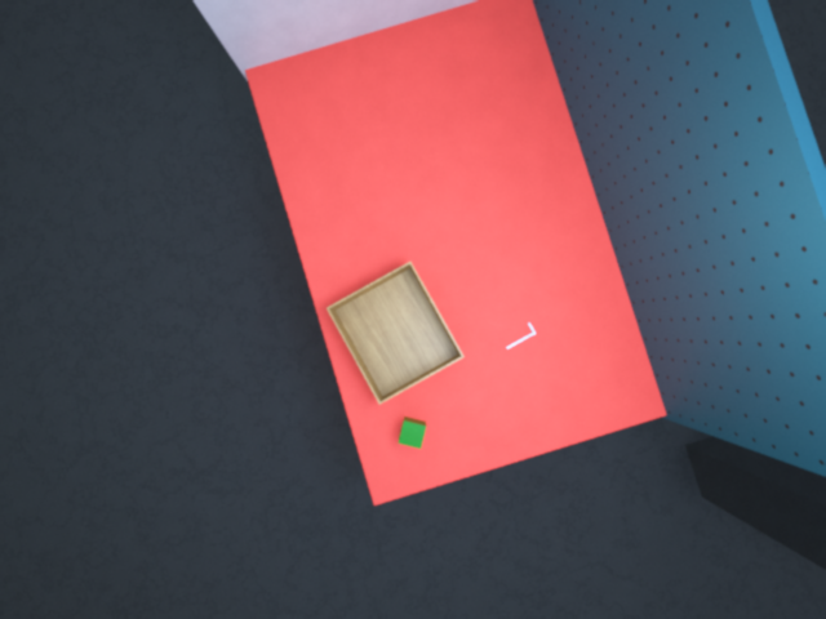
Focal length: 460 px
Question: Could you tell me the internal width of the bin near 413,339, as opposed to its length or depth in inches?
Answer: 7.8 inches.

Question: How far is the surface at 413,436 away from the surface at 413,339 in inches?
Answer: 8.5 inches.

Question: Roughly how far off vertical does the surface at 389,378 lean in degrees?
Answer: 90 degrees.

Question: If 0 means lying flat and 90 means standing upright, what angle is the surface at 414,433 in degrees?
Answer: 0 degrees.

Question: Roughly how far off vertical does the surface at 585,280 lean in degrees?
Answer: 90 degrees.

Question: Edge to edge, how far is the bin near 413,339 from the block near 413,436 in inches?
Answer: 2.4 inches.

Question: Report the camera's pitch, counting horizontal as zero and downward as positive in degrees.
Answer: 88 degrees.

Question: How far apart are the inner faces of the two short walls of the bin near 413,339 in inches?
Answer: 9.0 inches.

